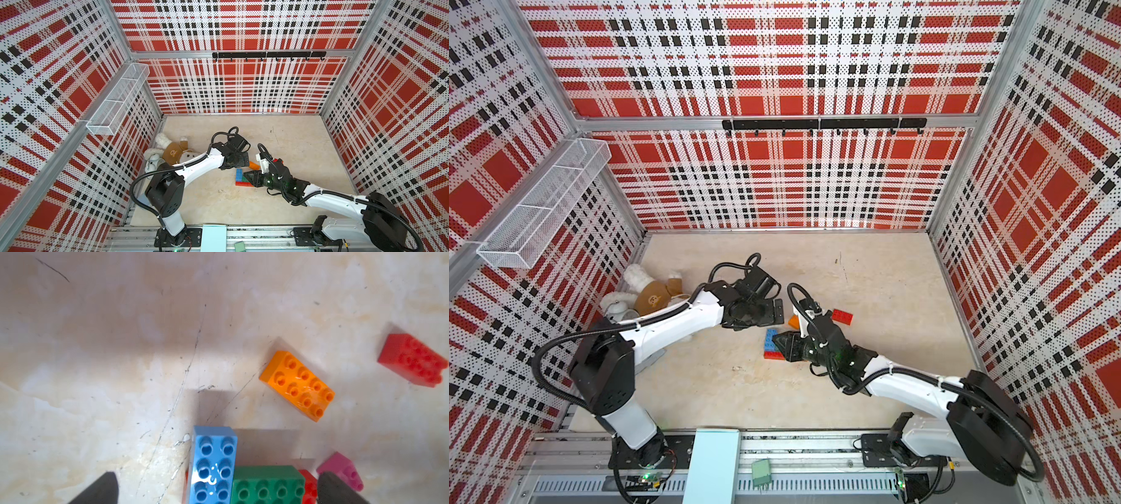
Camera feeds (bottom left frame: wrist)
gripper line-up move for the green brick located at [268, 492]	4.1 cm right and 6.7 cm down.
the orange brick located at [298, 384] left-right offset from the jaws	7.1 cm right.
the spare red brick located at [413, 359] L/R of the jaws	Right.
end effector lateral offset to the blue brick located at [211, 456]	0.4 cm left.
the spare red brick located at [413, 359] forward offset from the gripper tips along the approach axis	12.3 cm.
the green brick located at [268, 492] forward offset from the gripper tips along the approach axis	4.0 cm.
